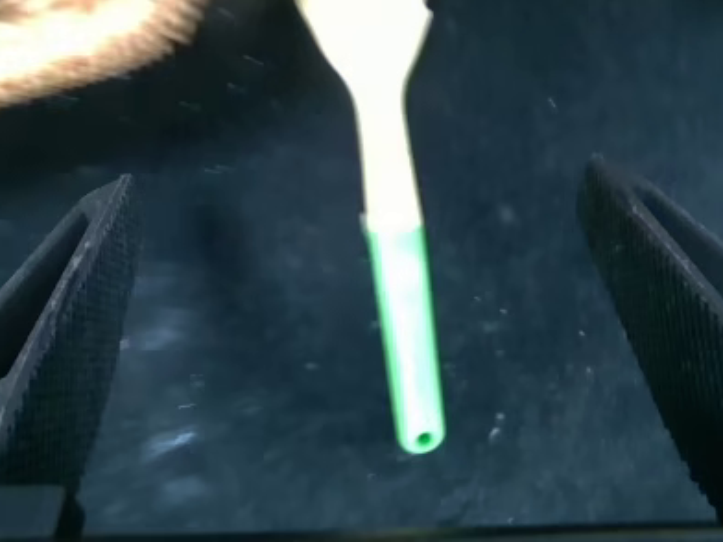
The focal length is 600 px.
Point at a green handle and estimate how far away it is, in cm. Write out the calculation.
Position in the image: (393, 246)
Endpoints: (384, 343), (434, 336)
Span in pixels = sqrt((434 - 384)^2 + (343 - 336)^2) = 50 px
Actual span ≈ 1.5 cm
Depth = focal length * actual span / span in pixels = 600 * 1.5 / 50 = 18.0 cm
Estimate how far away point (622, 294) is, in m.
0.10
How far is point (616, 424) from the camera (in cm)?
20.7
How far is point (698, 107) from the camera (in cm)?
18.6
